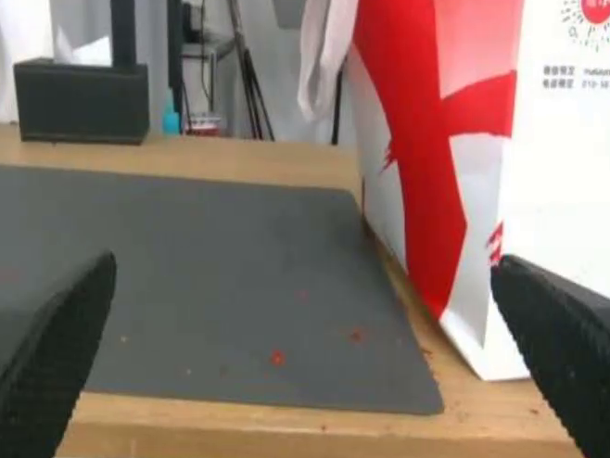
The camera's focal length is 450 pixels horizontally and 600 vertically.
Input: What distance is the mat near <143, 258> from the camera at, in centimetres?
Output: About 43.2cm.
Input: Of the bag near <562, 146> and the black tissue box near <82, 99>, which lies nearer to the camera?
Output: I'd say the bag.
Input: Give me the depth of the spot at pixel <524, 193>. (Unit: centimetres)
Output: Maybe 30.7cm.
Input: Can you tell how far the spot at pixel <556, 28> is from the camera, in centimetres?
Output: The camera is 29.5cm from the spot at pixel <556, 28>.
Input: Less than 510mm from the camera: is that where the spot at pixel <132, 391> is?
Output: Yes.
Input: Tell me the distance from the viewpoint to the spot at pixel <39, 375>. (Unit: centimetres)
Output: About 7.9cm.
